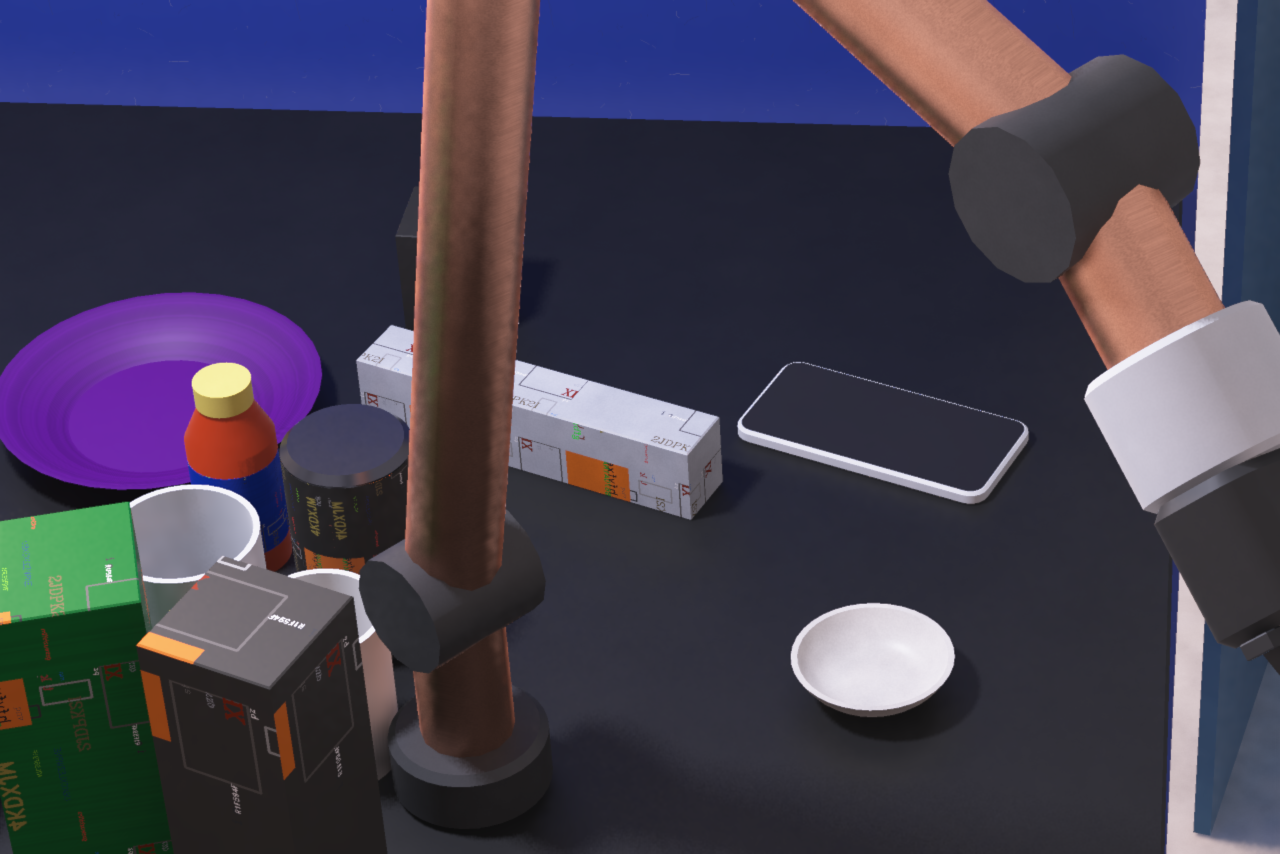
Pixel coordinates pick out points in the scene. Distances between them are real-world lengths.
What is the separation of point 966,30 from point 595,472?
703 mm

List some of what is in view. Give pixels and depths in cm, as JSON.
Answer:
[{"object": "box", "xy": [579, 431], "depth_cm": 190.4}, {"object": "phone", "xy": [884, 432], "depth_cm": 194.0}]

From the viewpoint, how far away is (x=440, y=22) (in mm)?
1421

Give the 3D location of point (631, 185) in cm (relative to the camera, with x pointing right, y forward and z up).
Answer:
(-0.5, 216.2, 14.5)

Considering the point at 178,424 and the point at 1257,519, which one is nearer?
the point at 1257,519

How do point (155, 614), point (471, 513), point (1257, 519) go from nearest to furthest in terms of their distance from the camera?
point (1257, 519) < point (471, 513) < point (155, 614)

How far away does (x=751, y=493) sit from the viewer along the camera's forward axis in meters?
1.92

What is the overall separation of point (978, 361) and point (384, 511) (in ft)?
1.31

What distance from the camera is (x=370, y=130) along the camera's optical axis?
222.7cm

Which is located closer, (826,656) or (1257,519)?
(1257,519)

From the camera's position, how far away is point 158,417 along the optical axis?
199.3 centimetres

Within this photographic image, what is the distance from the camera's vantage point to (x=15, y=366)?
6.587 feet

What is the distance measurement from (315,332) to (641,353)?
0.19m

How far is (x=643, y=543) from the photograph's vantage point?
6.195ft

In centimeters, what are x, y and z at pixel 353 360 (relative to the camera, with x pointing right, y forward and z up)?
(-16.2, 203.3, 3.8)

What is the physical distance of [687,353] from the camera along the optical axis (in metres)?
2.02

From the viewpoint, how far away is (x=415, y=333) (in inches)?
61.15

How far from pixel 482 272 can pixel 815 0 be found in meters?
0.29
